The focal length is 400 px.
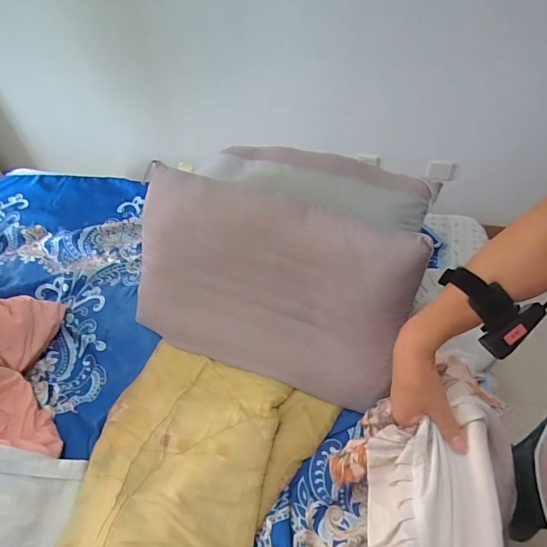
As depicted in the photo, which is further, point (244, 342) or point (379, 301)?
point (244, 342)

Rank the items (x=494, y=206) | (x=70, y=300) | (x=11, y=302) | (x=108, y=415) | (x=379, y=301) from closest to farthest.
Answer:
(x=379, y=301) → (x=108, y=415) → (x=11, y=302) → (x=70, y=300) → (x=494, y=206)

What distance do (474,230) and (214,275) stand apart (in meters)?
0.819

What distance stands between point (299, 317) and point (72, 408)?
57.2 cm

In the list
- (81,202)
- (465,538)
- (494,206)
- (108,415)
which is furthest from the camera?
(494,206)

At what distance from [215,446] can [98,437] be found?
0.272 meters

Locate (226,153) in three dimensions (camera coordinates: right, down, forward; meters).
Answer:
(-0.133, -0.337, 1.134)

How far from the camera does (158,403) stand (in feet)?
2.841

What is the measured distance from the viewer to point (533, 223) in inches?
15.47

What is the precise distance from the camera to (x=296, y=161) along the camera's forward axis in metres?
1.035

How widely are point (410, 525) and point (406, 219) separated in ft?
1.971

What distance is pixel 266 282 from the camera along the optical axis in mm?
871

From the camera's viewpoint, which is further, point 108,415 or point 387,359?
point 108,415

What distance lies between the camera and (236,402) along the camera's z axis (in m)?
0.838

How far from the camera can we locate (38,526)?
0.730 meters

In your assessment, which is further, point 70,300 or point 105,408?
point 70,300

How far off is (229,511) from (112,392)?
41.6 cm

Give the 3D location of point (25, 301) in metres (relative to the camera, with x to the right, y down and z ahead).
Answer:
(-0.635, 0.073, 1.025)

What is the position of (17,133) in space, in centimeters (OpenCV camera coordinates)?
(-145.2, -79.4, 229.1)

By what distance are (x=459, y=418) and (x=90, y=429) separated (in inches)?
31.12

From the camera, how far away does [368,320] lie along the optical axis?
75.2 centimetres

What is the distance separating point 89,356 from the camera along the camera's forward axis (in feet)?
3.386

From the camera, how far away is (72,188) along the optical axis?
151.6cm
